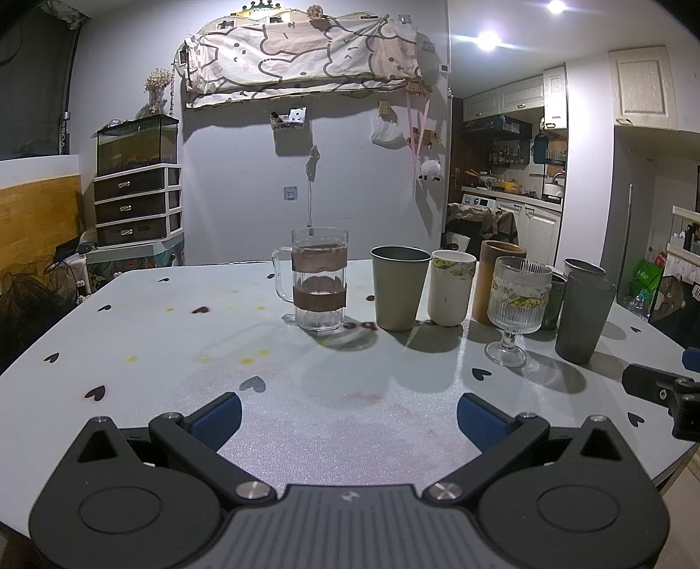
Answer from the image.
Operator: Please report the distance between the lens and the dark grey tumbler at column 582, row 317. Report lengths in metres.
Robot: 0.332 m.
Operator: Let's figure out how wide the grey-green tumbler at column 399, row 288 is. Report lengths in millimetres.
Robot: 62 mm.
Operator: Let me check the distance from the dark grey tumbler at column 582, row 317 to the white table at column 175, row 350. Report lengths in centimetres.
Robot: 51.1 cm.
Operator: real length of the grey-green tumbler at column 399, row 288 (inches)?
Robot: 4.7 in.
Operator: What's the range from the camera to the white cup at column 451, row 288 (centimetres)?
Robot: 41.5 cm.
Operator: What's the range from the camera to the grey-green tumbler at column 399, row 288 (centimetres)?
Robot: 40.0 cm.
